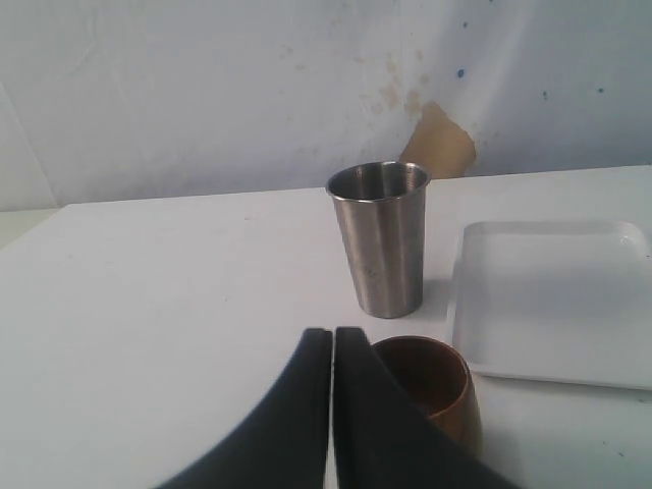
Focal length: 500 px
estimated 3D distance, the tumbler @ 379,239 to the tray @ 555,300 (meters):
0.165
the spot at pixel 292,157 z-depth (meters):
0.787
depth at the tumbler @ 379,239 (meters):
0.383
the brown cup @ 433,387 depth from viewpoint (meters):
0.294
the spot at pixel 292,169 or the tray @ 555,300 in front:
tray @ 555,300
